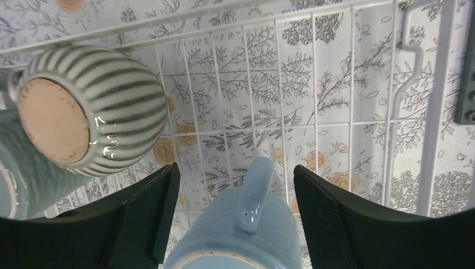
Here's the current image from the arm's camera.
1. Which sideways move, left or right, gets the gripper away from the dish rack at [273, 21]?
Left
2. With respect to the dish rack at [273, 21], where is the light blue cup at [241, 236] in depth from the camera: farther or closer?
Closer
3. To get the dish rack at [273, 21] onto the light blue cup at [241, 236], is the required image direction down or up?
Down
